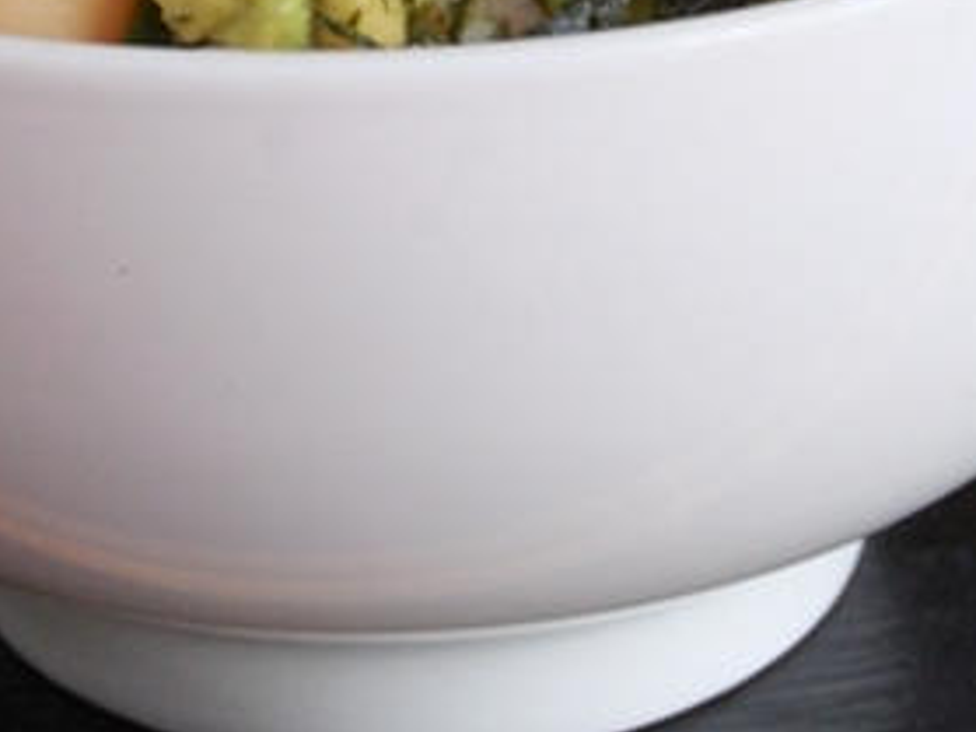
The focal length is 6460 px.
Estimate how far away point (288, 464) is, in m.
0.422
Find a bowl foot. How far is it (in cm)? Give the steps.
Location: (421, 670)
Edges: (29, 663), (834, 600)
Size in the image = sqrt((834 - 29)**2 + (663 - 600)**2) = 807 px
True size ~ 5.6 cm
Distance from the camera = focal length * true size / size in the image = 6460 * 5.6 / 807 = 44.8 cm
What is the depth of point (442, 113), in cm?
40.5
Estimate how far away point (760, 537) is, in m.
0.432
